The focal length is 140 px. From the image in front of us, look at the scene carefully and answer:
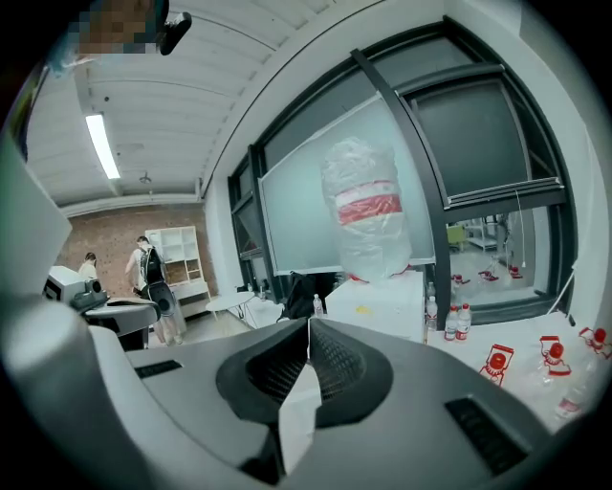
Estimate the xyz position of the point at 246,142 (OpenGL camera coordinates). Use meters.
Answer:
(-1.042, 1.725, -1.935)

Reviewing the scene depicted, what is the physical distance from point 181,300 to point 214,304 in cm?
243.2

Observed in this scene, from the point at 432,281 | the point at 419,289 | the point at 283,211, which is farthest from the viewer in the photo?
the point at 283,211

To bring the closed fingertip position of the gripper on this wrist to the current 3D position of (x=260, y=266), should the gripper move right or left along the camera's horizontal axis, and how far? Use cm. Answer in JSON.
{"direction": "left", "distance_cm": 86.0}

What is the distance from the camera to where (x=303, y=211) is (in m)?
1.53

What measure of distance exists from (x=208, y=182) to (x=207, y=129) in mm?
1349

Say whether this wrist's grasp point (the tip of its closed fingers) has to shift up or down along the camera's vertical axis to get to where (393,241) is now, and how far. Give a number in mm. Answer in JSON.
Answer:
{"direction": "up", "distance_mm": 71}

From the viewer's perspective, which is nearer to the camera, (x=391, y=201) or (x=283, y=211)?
(x=391, y=201)

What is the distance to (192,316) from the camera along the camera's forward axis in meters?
2.66

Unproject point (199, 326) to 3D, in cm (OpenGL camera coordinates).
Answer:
(-224.5, -161.0, -228.2)

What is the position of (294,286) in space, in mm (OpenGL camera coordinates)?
(-152, -374, -1345)

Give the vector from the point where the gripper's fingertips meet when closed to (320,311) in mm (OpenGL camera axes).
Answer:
(110, -558, -1201)

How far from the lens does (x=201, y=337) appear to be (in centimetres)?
186.5

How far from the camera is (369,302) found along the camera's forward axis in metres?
0.40

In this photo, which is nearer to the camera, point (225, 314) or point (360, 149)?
point (360, 149)

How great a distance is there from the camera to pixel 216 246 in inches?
107.38

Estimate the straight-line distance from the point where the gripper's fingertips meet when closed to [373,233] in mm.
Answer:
384

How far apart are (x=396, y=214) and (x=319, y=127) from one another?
4.971ft

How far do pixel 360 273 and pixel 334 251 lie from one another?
2.890 ft

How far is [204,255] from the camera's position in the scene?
10.128 ft

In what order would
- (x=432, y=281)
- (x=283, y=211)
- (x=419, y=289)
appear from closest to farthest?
(x=419, y=289) → (x=432, y=281) → (x=283, y=211)

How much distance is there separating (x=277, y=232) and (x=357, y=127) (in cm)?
146.0

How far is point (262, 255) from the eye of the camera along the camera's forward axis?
1.95m

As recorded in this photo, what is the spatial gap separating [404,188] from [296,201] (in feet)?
3.55

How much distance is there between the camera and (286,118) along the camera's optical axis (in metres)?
1.56

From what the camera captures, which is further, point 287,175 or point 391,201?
point 287,175

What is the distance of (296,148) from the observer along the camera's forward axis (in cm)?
147.0
